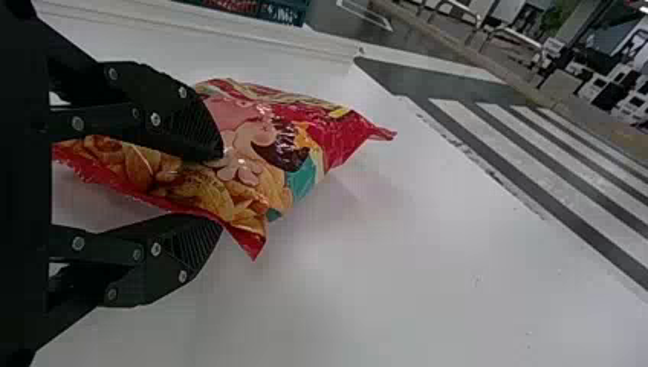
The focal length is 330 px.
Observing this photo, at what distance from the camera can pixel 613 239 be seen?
7.758ft

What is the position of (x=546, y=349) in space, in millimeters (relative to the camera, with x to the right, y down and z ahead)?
(174, 134, 263)

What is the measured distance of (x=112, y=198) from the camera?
21.8cm

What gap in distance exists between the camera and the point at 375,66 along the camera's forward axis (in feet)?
11.69

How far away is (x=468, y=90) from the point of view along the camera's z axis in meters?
4.26

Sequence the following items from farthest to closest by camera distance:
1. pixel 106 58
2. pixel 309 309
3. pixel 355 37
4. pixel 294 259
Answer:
pixel 355 37 → pixel 106 58 → pixel 294 259 → pixel 309 309

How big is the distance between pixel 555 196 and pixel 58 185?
3065 millimetres

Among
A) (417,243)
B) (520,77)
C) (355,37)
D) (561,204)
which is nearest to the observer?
(417,243)

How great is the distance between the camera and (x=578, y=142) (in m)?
4.28

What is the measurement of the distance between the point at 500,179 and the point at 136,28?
252.6 centimetres

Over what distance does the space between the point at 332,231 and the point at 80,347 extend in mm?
177

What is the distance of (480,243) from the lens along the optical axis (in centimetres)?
34.5

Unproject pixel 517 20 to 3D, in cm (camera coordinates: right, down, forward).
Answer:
(662.1, -568.8, 1158.5)

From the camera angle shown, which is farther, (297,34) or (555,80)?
(555,80)

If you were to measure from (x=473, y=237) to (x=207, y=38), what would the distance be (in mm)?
456

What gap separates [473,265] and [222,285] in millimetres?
230

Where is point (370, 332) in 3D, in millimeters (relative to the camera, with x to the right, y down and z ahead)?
(27, 99, 218)

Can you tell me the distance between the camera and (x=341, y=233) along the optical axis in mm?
282

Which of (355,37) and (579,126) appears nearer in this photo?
(355,37)

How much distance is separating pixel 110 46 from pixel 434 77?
4279 millimetres

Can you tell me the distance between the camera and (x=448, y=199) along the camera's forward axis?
0.39 metres

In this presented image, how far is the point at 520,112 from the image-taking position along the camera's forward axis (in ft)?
14.42
